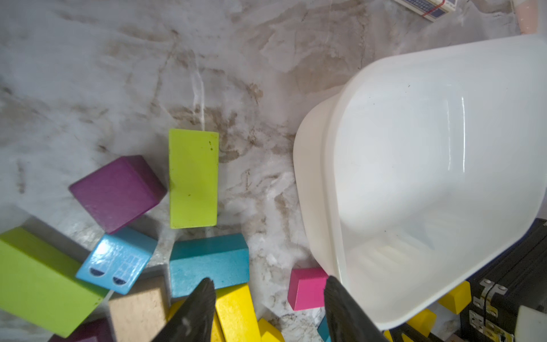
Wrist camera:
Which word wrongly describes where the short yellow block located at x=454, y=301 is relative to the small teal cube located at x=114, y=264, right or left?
Left
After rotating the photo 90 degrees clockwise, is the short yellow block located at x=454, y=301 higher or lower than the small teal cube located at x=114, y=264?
Lower
